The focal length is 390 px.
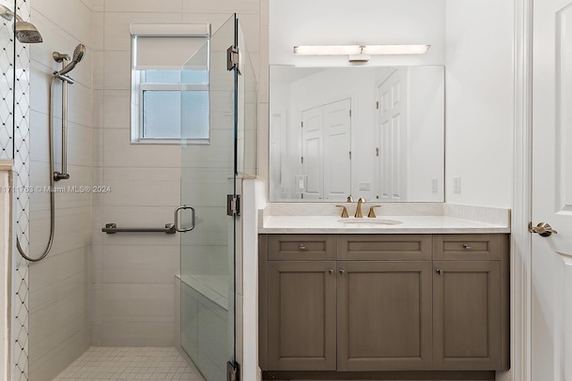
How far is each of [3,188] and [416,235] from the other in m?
1.79

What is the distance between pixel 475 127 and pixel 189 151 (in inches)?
66.1

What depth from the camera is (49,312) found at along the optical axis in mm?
2187

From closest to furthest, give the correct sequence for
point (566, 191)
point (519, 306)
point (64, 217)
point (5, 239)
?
point (5, 239), point (566, 191), point (519, 306), point (64, 217)

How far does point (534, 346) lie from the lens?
1.86 m

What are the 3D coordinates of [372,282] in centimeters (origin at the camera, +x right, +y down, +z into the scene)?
(46, 49, 206)

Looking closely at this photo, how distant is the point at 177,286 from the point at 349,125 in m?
1.59

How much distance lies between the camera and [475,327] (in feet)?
6.69

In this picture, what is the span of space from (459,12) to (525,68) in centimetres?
84

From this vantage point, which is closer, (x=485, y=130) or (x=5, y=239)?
(x=5, y=239)

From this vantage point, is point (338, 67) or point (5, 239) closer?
point (5, 239)

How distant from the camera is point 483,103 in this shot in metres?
2.23

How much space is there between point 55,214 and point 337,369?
1.80 meters

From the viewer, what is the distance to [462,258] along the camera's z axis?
205 centimetres

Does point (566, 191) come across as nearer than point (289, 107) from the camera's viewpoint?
Yes

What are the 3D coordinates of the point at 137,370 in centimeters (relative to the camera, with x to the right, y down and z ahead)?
(-89, 108, 234)

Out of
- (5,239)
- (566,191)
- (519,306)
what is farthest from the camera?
(519,306)

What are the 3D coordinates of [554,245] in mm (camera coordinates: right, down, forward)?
(1202, 246, 1726)

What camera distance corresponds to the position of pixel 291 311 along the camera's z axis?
207 cm

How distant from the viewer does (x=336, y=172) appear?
271 centimetres

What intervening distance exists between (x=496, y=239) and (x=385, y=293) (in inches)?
25.4

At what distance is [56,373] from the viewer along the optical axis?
2250mm

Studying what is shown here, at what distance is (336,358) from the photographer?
206cm
